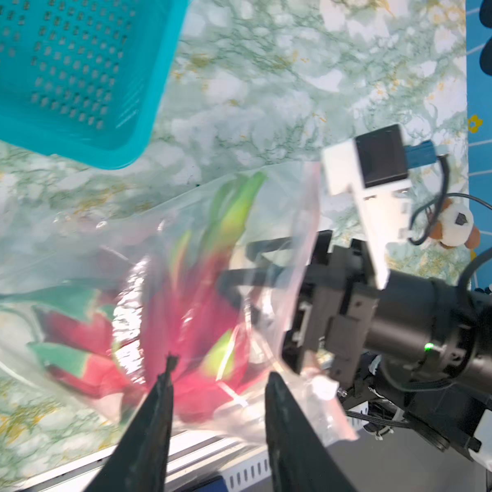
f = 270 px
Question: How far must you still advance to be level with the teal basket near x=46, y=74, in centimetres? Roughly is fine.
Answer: 25 centimetres

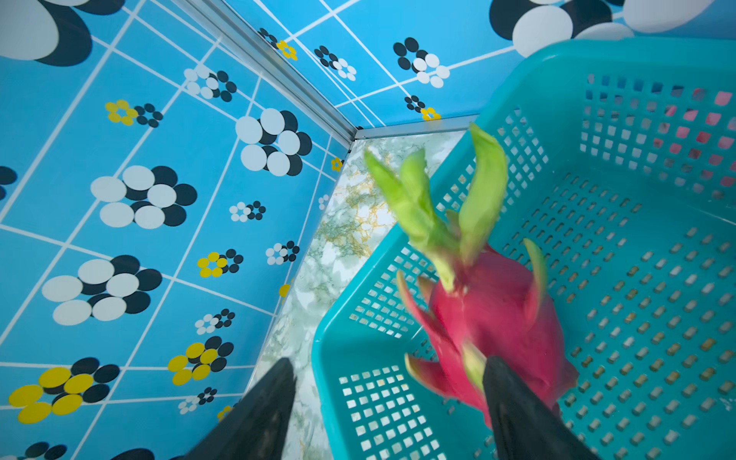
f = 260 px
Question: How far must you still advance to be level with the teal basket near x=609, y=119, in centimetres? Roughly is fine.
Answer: 16 centimetres

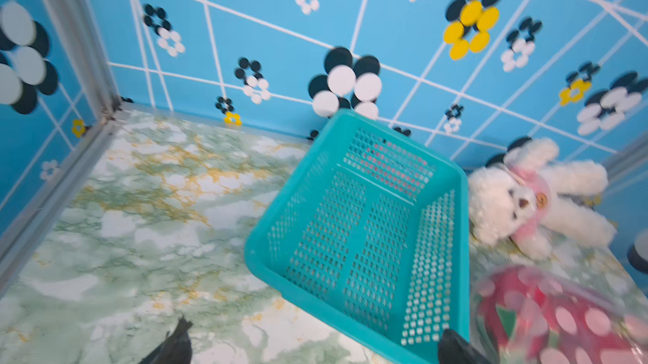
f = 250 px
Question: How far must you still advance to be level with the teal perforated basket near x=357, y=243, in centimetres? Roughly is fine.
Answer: 30 centimetres

